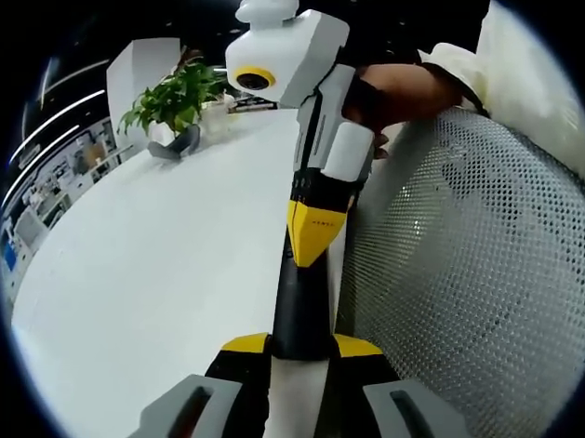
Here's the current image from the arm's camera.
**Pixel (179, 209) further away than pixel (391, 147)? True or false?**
True.

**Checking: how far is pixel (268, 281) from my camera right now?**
Approx. 16.0 cm.

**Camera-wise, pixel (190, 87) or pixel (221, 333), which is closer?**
Pixel (221, 333).

